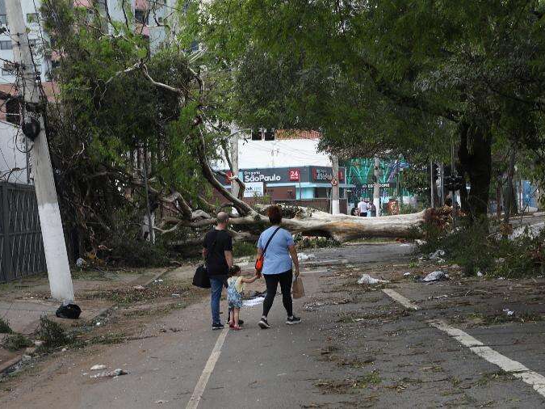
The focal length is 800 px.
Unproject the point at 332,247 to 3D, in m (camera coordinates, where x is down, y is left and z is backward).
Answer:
(1.82, -2.52, -33.73)

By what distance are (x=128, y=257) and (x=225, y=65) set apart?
8.65 metres

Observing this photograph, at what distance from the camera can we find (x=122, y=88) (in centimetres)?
2600

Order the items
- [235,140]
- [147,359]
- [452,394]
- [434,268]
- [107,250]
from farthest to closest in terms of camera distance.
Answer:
[235,140] → [107,250] → [434,268] → [147,359] → [452,394]

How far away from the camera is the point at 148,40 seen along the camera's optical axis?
87.8ft

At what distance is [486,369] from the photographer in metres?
7.86

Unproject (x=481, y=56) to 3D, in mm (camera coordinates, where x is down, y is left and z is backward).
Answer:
(-3506, -4945, -18738)

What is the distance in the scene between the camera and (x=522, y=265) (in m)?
18.1

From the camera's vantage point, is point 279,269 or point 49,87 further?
point 49,87

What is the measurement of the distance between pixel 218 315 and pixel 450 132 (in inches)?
651

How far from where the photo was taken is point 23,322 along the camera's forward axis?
13840mm

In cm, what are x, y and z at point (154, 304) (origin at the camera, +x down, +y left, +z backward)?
(214, 253, -1730)

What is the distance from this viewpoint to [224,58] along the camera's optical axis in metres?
28.0

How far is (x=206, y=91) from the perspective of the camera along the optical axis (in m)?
29.7

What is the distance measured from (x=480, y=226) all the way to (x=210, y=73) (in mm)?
14955

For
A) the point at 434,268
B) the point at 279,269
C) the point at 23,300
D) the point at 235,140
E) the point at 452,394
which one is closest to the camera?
the point at 452,394

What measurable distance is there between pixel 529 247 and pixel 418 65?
17.0 ft

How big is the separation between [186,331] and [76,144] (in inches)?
539

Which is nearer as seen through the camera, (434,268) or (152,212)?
(434,268)

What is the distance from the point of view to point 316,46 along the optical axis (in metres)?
13.4

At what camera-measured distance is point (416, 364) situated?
27.9 ft

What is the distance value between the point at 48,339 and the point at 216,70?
20.9 m

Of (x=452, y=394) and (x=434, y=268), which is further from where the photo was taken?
(x=434, y=268)
